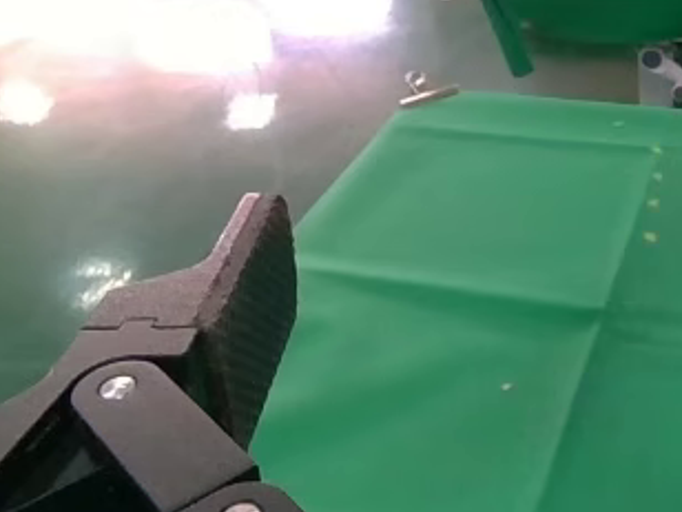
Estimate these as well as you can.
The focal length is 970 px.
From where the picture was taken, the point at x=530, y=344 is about 69.9cm away.
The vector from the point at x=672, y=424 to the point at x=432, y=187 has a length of 32.5cm.
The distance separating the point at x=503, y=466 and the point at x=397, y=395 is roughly 9.4cm.
